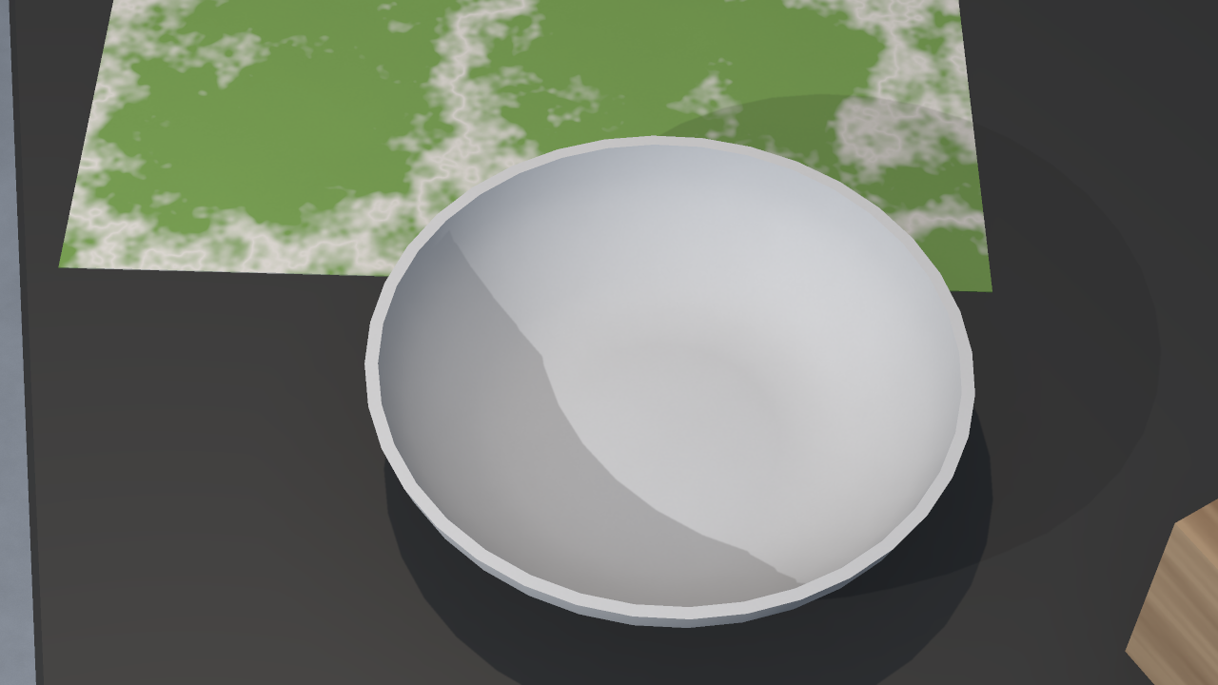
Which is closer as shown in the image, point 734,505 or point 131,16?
point 734,505

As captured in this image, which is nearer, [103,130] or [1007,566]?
[1007,566]

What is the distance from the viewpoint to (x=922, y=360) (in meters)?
0.549

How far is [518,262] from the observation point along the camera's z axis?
572mm

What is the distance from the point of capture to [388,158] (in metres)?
0.614

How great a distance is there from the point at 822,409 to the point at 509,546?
0.286 ft

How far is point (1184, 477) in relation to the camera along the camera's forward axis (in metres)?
0.557

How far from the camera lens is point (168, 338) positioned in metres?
0.575

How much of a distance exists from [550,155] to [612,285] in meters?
0.036

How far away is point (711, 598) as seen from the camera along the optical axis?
1.700 ft

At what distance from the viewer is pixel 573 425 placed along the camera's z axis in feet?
1.826

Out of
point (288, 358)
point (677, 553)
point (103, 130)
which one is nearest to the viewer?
point (677, 553)

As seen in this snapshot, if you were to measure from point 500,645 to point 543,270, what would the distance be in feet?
0.328

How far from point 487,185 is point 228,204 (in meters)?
0.079

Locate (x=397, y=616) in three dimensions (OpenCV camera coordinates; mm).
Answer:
(-48, 62, 528)

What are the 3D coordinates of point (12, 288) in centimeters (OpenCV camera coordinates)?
(-44.3, -4.0, 173.8)

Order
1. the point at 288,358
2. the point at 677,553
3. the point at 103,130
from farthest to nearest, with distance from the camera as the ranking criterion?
the point at 103,130 > the point at 288,358 > the point at 677,553

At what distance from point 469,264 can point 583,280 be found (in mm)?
31

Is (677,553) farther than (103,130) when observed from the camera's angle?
No

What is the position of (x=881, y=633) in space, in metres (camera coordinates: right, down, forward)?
(0.062, 0.066, 0.528)

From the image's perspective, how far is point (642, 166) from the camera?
0.576m

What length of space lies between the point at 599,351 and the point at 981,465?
96 millimetres

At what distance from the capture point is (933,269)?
550 millimetres
